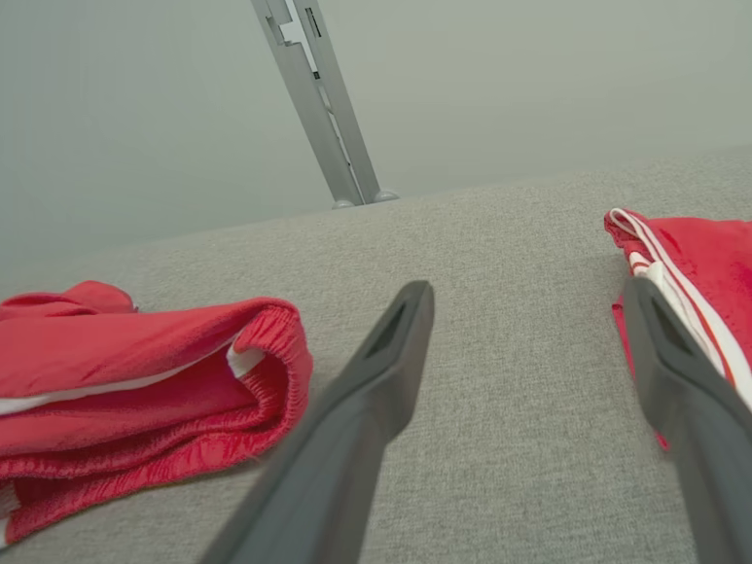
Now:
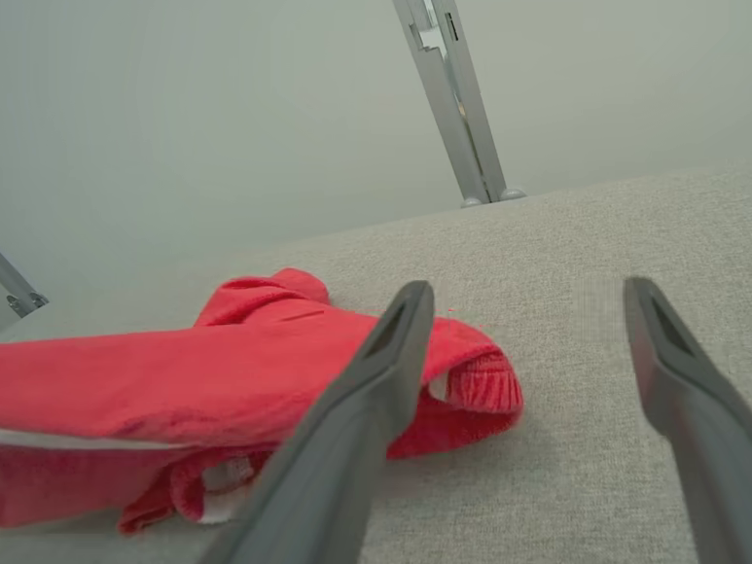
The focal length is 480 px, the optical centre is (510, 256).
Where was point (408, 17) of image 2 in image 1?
[265, 10]
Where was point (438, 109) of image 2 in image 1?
[302, 107]
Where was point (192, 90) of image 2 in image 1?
[16, 75]
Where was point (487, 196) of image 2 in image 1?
[359, 199]
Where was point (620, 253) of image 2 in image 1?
[444, 262]
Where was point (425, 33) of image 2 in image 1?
[285, 26]
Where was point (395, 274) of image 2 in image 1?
[216, 285]
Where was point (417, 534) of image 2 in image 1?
[179, 563]
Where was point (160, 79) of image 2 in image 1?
out of view
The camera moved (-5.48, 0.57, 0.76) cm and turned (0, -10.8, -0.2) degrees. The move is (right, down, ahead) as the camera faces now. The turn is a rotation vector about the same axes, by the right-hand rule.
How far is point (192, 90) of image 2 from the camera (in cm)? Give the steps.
Match in image 1: (16, 75)
Lens distortion: too large to triangulate
Depth ≈ 71.8 cm
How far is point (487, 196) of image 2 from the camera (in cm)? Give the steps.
Match in image 1: (359, 199)
Lens distortion: small
With the camera's turn undone = (359, 199) rotated by (0, 10.8, 0.2) degrees = (454, 201)
Shift in x = 454 - 487 = -33 px
Pixels from centre = 454 - 510 = -56 px
Depth = (focal length · move right - pixels from centre · move ahead) / shift = (480 · (-5.48) - (-56) · 0.76) / (-33) = (-2630.4 - (-42.56)) / (-33) = -2587.84 / (-33) = 78.4 cm
